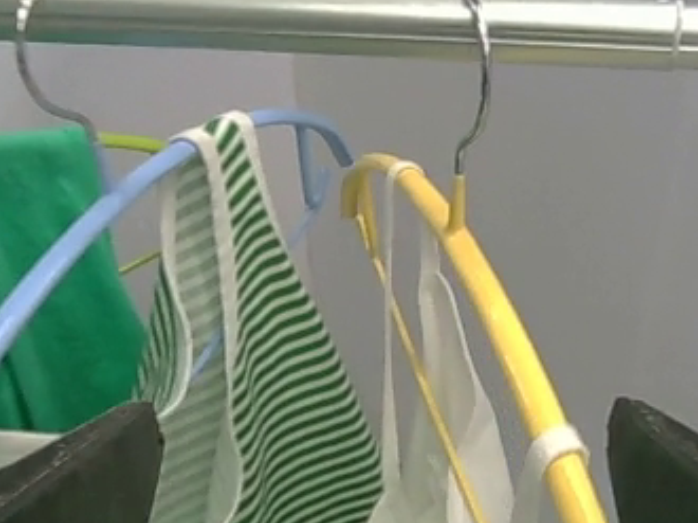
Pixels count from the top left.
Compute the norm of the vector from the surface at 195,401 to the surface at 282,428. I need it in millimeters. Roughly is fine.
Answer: 84
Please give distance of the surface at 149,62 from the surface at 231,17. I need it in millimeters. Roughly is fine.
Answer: 456
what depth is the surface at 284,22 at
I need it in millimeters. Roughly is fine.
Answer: 256
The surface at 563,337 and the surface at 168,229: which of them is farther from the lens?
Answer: surface at 563,337
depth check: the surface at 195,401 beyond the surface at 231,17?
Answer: Yes
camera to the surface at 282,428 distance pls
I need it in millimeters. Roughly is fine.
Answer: 474
